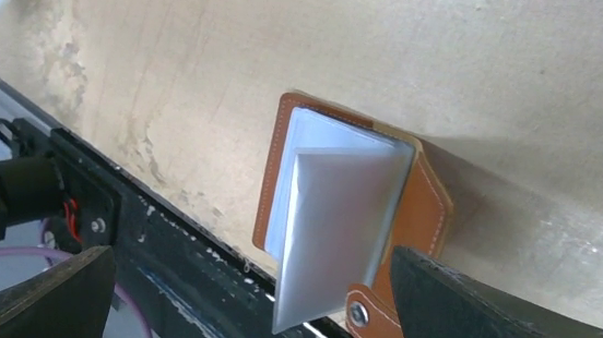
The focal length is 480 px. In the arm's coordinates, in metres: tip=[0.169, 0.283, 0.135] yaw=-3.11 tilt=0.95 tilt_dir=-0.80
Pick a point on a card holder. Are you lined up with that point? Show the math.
Card holder: pixel (424, 206)
Spot straight below the gripper: (407, 209)
Gap right in the image: about 0.010 m
Gap up in the image: about 0.004 m
Image right, in the arm's axes = (cos(yaw), sin(yaw)) = (cos(-3.11), sin(-3.11)) = (-1.000, -0.032)
Image up, in the arm's axes = (-sin(yaw), cos(yaw)) = (0.032, -1.000)
Move = gap right * image right + gap up * image up = 0.010 * (-1.000, -0.032) + 0.004 * (0.032, -1.000) = (-0.010, -0.004) m
Target = tip + move = (0.169, 0.283) + (-0.010, -0.004) = (0.159, 0.279) m
Distance to move = sqrt((-0.010)^2 + (-0.004)^2) = 0.011 m
Lined up (within 0.02 m)? 0.011 < 0.02, so yes
